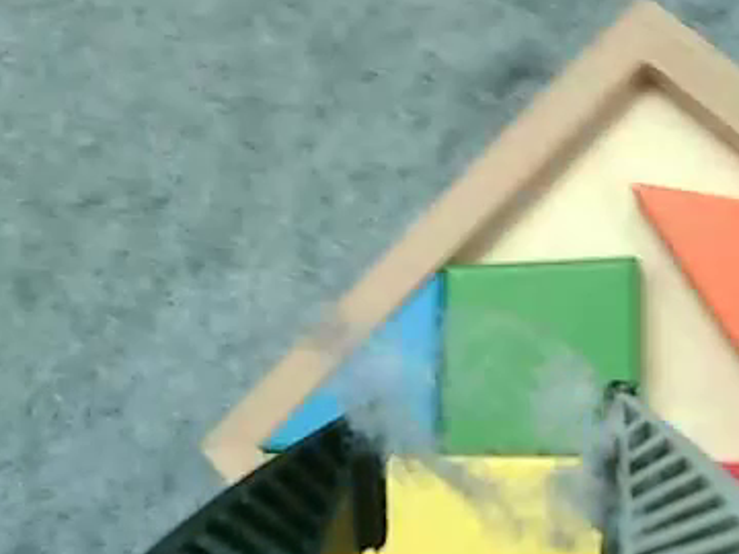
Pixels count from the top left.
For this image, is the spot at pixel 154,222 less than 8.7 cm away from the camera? No
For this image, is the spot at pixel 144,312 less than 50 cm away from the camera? Yes
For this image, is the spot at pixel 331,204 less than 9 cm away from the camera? No
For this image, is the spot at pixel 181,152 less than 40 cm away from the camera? Yes
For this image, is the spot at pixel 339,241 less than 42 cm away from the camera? Yes
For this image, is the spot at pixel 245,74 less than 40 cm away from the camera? Yes
